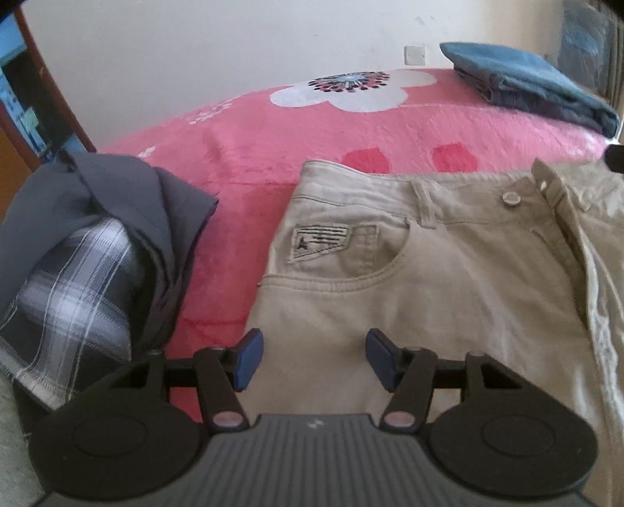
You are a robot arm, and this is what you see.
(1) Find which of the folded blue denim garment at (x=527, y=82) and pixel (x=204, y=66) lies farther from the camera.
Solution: Pixel (x=204, y=66)
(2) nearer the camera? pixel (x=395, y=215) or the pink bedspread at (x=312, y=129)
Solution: Pixel (x=395, y=215)
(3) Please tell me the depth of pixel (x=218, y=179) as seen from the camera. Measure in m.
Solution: 0.291 m
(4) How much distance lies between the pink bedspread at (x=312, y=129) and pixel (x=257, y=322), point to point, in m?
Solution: 0.239 m
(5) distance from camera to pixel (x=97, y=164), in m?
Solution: 0.206 m
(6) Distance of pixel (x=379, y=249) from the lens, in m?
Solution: 0.195 m
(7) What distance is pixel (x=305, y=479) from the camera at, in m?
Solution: 0.044 m
